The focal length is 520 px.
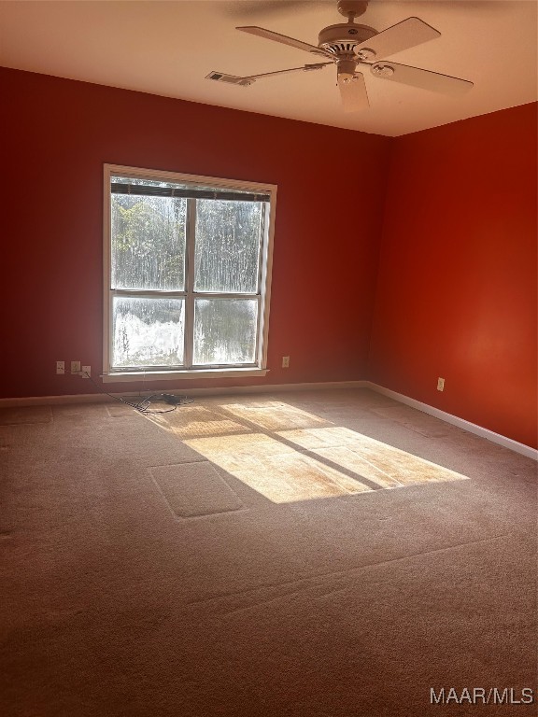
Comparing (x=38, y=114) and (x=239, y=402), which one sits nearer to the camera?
(x=38, y=114)

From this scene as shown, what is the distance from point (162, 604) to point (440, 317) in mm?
3518

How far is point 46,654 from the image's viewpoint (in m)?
1.75

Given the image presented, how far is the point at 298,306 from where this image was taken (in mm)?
5102

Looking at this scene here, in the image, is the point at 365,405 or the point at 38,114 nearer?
the point at 38,114

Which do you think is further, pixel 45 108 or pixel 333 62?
pixel 45 108

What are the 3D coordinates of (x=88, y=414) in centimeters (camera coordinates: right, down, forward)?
(-144, 44, 416)

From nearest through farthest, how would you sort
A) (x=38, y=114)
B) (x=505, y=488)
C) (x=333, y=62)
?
(x=333, y=62) < (x=505, y=488) < (x=38, y=114)

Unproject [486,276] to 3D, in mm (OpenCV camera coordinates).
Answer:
(1736, -653, 4164)

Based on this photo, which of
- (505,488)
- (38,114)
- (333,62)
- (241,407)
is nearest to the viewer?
(333,62)

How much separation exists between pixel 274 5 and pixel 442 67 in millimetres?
1177

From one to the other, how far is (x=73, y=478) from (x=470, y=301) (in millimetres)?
3305

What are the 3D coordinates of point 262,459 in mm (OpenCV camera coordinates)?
(-40, 676, 3473)

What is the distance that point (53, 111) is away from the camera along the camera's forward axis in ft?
12.8

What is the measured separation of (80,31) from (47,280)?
184 cm

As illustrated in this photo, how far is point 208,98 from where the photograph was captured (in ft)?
13.7

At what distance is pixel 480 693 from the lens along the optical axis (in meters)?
1.72

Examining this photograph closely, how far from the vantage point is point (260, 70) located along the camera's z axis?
342cm

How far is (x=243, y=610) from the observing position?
2023 mm

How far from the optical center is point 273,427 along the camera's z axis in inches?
163

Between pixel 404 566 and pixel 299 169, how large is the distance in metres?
3.65

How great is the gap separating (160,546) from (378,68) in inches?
97.1

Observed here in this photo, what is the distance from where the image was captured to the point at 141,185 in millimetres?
4301
